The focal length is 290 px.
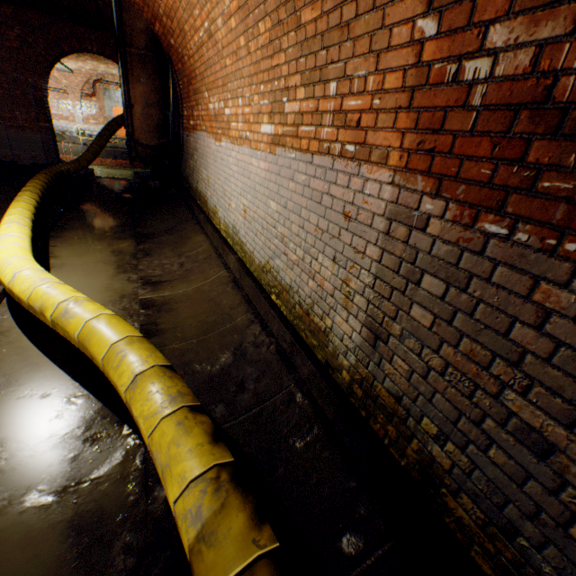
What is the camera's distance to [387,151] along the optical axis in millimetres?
1652

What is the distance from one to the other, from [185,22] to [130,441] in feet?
19.6

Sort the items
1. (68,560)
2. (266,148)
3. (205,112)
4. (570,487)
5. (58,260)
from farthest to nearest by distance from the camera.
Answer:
(205,112), (58,260), (266,148), (68,560), (570,487)

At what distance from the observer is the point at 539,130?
102cm

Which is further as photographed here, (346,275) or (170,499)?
(346,275)

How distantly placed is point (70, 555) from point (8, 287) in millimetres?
2871

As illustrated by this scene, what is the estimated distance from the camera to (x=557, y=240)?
1016 mm

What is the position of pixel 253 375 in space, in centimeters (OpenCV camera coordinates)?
(-34, 87, 287)

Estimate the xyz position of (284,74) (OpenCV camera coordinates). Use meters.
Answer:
(-0.03, -1.90, 2.56)

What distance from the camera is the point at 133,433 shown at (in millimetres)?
2512

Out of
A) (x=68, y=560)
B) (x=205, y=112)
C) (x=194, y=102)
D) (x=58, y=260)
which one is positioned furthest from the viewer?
(x=194, y=102)

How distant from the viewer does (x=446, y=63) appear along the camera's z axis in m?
1.27

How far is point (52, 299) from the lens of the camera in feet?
9.50

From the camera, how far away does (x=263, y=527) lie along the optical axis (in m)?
1.45

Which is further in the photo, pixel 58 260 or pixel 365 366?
pixel 58 260

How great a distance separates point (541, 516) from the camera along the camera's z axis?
1.15m

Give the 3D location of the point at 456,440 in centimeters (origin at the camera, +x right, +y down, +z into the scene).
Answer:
(85, 77, 146)

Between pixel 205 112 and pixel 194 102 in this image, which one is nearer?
pixel 205 112

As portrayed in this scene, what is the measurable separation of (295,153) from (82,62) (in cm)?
2152

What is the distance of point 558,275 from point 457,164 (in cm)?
62

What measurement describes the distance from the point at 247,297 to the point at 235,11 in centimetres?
318

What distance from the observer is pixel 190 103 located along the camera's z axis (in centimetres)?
675

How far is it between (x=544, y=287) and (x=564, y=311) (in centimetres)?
10
